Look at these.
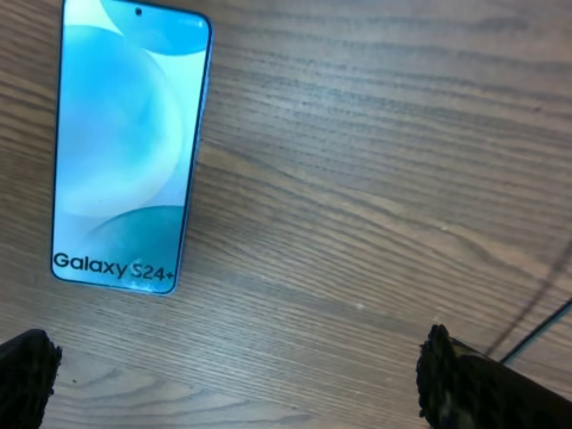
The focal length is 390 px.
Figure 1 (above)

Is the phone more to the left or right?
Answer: Left
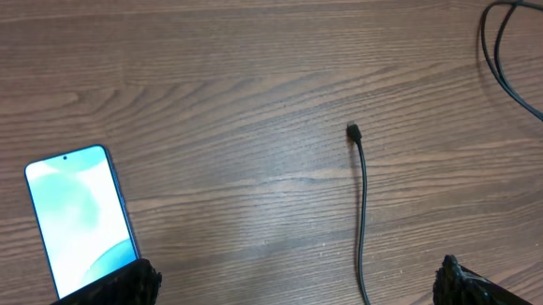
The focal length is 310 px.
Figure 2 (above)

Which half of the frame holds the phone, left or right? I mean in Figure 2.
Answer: Left
